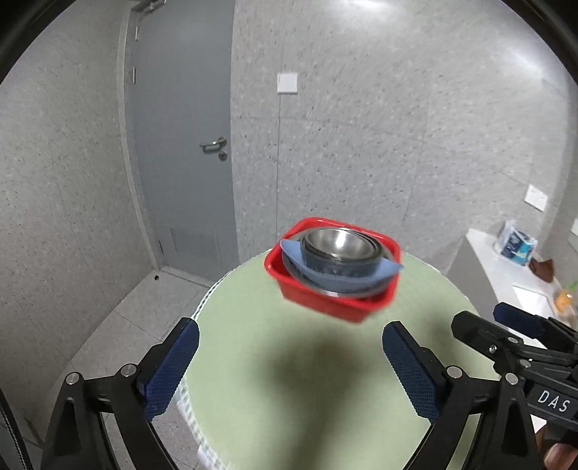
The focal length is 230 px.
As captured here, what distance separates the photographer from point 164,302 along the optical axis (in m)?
1.686

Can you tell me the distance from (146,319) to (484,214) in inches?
90.19

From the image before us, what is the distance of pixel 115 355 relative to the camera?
1.184m

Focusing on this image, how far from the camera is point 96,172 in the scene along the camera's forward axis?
45.12 inches

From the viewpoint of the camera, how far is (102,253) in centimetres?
134.4

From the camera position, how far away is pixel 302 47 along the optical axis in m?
0.770

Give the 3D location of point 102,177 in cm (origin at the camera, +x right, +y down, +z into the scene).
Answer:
(-125.7, -41.6, 120.4)

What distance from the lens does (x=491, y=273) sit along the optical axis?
2.143 feet

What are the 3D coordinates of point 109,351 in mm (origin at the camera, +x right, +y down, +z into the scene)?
(-1317, 815, 1196)

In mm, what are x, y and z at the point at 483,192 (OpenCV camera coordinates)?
(896, -215, 811)

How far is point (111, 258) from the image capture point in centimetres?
144.3

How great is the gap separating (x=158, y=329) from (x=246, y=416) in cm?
157.4

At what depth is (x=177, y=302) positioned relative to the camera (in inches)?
66.82

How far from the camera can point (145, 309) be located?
1.587 meters

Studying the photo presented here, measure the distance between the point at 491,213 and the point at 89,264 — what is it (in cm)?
244.4
